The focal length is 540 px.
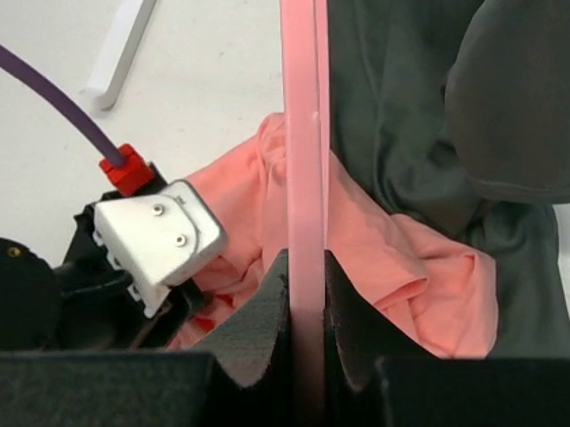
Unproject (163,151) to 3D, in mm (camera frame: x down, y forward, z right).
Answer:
(-64, 551, -123)

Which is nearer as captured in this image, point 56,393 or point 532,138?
point 56,393

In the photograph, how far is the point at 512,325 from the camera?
381 millimetres

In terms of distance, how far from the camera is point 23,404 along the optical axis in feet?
0.111

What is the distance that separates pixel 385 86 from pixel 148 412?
1.479ft

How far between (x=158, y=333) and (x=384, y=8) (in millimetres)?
336

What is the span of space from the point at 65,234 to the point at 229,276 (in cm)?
23.7

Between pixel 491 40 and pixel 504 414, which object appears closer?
pixel 504 414

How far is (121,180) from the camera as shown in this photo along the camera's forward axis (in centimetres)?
27.1

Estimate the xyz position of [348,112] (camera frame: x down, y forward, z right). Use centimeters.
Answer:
(-9.1, 47.5, 5.8)

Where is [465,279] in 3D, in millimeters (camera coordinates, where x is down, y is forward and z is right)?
(46, 374, 128)

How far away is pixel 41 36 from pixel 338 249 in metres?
0.507

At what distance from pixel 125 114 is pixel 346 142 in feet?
0.846

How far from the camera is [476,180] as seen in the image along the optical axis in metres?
0.328

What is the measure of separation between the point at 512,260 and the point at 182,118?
1.133 ft

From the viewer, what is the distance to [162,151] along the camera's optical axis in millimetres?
552

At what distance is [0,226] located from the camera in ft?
1.991

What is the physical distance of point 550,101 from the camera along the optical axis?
23.7 centimetres

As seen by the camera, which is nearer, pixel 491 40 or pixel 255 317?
pixel 255 317

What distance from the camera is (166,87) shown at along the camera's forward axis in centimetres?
57.3

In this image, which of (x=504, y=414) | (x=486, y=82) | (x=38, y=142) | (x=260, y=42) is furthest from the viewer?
(x=38, y=142)

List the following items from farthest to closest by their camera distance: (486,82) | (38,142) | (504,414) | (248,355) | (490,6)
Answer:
(38,142) > (486,82) > (490,6) > (248,355) > (504,414)

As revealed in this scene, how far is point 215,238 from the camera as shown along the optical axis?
273 mm
